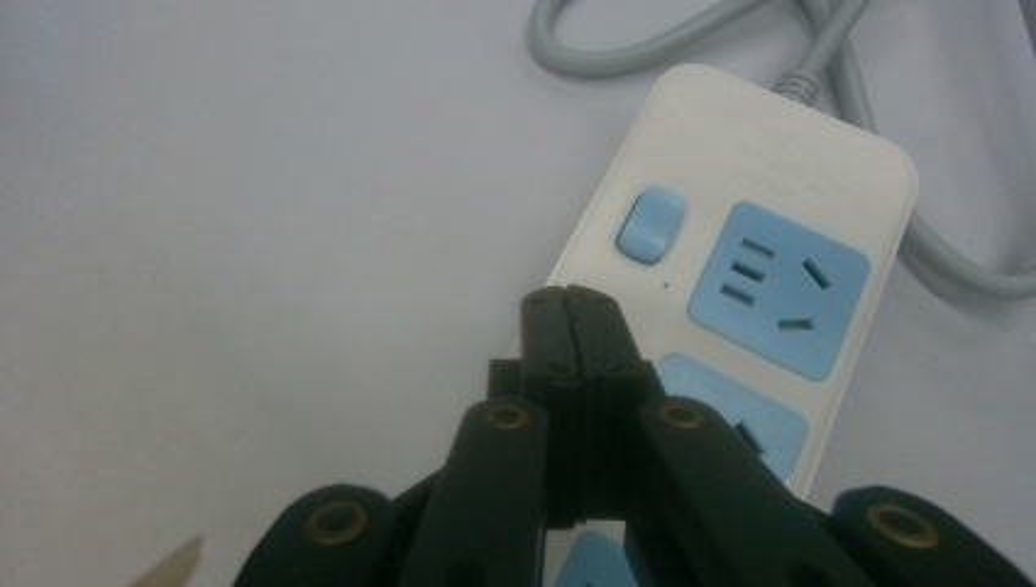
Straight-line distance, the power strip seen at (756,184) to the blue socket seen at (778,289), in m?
0.027 metres
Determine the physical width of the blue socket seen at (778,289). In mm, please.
34 millimetres
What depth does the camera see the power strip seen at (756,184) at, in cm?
13.0 centimetres
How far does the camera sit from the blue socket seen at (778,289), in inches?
4.8 inches
